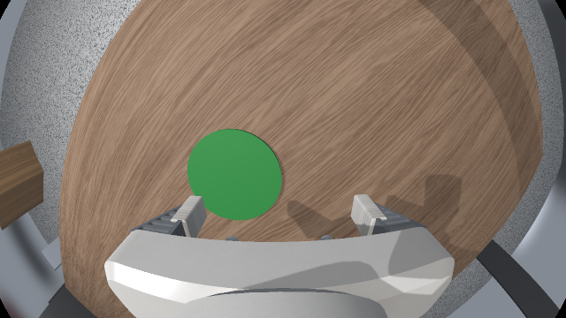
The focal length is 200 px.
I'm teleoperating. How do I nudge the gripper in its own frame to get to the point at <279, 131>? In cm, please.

Right by 0.1cm, up by 3.5cm and forward by 7.4cm.

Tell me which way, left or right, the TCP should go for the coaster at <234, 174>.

Left.

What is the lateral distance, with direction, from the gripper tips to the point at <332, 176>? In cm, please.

Right by 5.3cm.

